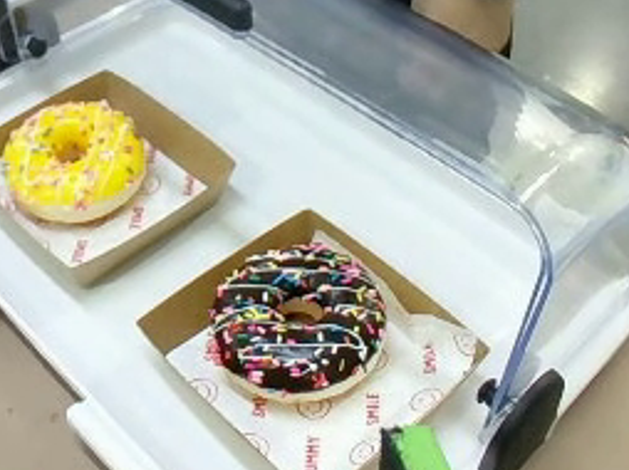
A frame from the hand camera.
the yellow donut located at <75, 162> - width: 0.090 m
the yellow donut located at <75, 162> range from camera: 0.565 m
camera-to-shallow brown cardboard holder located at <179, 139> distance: 0.590 m
